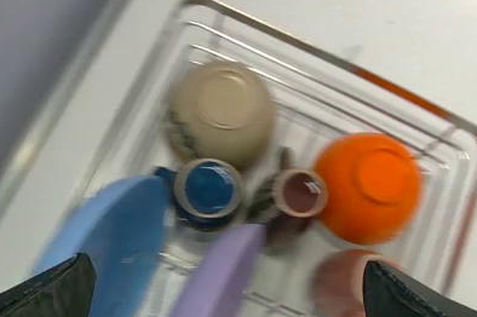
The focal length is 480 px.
- If we keep only the pixel columns to the right of the dark brown mug located at (x=291, y=196)'s center, is the dark blue mug located at (x=207, y=189)'s center kept?
- No
- Which edge of the image, right or left, should be trimmed inward to remove the dark brown mug located at (x=291, y=196) while keeping the dark blue mug located at (x=207, y=189)?
- Right
